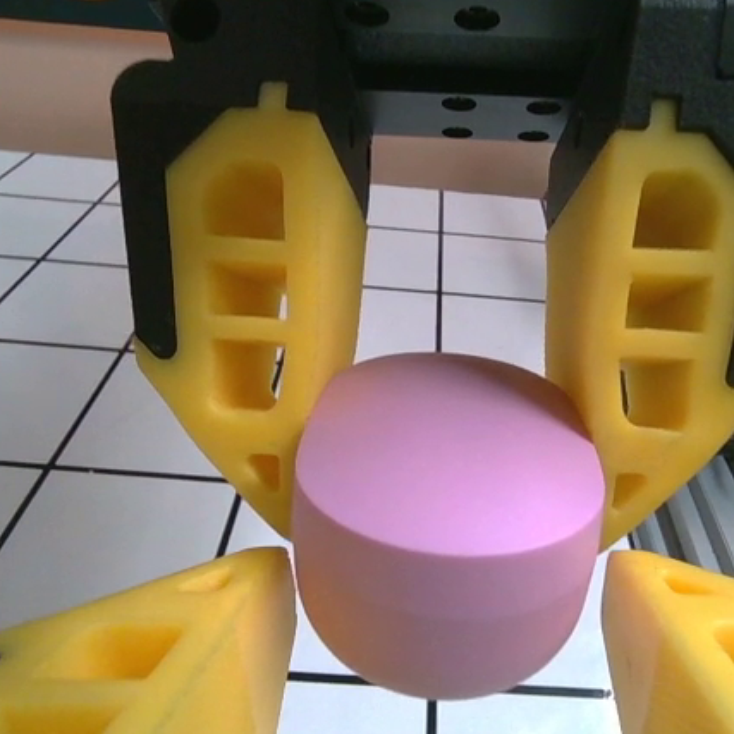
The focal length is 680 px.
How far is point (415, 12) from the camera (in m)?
0.098
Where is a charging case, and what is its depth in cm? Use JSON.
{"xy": [452, 504], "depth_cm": 7.7}
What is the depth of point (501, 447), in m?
0.088
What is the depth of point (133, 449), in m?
0.362
